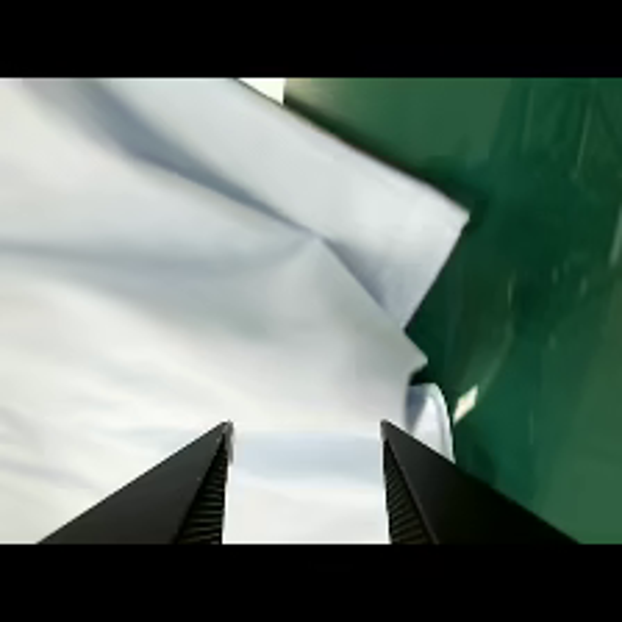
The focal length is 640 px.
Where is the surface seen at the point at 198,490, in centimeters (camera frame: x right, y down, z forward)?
(-1.5, 3.0, 13.1)

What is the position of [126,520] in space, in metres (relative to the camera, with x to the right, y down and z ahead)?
(-0.025, 0.030, 0.110)

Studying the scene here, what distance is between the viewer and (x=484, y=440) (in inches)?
11.21

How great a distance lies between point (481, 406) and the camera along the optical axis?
278mm

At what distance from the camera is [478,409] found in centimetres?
27.9

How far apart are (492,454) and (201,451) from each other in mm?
184

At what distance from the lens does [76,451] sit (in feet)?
1.21

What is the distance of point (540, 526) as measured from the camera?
0.370 ft

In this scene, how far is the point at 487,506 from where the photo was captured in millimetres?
119

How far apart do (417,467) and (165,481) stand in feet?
0.19

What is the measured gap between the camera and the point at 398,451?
15.9cm

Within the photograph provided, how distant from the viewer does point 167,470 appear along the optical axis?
134 mm

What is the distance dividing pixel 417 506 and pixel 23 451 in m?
0.30

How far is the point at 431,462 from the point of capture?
143mm

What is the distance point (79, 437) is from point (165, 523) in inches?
10.45

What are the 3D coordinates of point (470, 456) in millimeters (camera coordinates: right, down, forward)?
(92, 51, 291)
